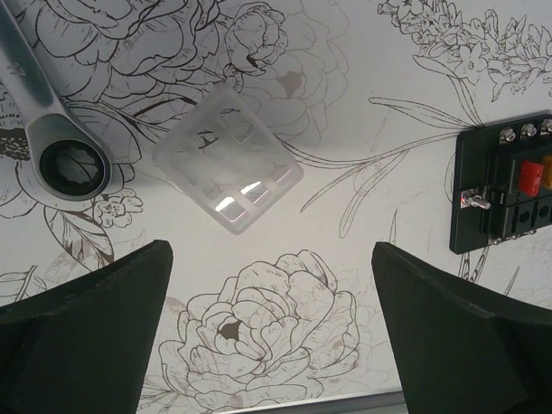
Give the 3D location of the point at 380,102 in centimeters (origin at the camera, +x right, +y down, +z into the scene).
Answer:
(5.8, -5.8, 19.5)

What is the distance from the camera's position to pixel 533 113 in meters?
0.223

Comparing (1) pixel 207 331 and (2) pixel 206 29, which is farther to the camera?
(1) pixel 207 331

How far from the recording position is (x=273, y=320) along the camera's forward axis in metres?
0.233

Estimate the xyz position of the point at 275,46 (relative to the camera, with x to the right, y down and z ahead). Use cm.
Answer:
(0.0, -7.8, 17.1)

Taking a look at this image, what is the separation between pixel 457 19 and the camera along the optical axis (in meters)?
0.188

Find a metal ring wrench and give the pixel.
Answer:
(40, 105)

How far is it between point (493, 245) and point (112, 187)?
0.258m

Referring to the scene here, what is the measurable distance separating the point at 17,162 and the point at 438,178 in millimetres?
231

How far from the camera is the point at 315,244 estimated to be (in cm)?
21.9

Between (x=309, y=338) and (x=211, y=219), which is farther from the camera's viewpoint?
(x=309, y=338)

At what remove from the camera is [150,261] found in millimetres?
125

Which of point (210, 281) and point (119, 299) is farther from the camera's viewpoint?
point (210, 281)

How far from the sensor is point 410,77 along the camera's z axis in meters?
0.194

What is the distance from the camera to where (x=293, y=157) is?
0.194 metres

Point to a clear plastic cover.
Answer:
[228, 159]

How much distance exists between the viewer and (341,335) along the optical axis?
253 mm

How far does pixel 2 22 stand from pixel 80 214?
87 mm

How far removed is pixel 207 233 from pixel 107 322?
0.106 meters
